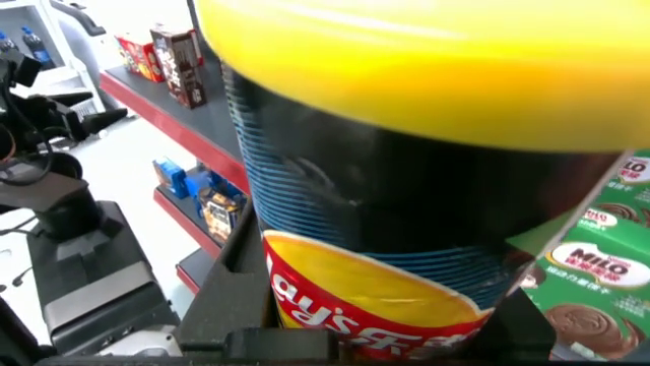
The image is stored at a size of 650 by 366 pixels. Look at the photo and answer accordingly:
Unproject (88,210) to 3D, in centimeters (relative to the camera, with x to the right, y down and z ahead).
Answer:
(-39.7, 5.0, 55.7)

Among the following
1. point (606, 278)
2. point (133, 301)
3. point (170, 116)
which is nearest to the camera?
point (606, 278)

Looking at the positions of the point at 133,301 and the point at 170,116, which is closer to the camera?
the point at 133,301

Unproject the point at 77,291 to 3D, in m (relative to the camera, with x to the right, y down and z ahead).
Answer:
(-0.363, 0.163, 0.486)

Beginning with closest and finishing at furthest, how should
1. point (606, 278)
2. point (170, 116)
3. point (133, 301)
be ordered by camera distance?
point (606, 278) < point (133, 301) < point (170, 116)

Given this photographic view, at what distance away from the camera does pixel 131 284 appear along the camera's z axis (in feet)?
1.63

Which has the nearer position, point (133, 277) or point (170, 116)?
point (133, 277)

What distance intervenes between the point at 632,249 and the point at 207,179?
0.96 m

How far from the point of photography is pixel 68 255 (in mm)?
534

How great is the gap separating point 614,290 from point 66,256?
70.3cm

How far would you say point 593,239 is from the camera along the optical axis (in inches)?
9.95

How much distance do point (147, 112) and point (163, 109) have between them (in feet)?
0.23

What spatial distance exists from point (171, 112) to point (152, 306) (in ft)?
1.29

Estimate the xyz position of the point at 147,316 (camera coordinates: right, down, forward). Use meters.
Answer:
(-0.268, 0.207, 0.502)

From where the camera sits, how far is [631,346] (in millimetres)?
265

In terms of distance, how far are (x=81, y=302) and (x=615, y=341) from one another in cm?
62.6

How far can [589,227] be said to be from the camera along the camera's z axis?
0.843ft

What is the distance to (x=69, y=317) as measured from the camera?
1.497ft

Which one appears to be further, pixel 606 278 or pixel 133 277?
pixel 133 277

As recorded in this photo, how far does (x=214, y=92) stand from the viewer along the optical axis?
2.451ft

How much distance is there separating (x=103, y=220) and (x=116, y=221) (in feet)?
0.08

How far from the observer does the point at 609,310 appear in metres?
0.26

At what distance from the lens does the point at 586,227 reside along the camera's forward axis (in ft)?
0.84
